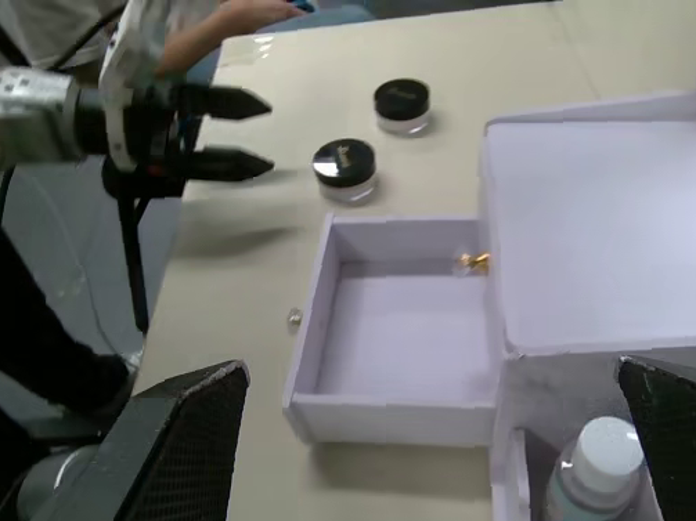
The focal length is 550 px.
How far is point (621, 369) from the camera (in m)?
0.098
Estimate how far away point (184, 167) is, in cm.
42.2
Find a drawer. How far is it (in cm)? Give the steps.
Pixel: (396, 358)
Edge pixels: (389, 442), (396, 218)
Size in the image = √((396 - 389)² + (442 - 218)²) = 224 px
Physical size ≈ 15.0 cm
Distance from the camera = focal length · physical size / size in the image = 550 · 15.0 / 224 = 36.8 cm
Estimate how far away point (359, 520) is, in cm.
30.3
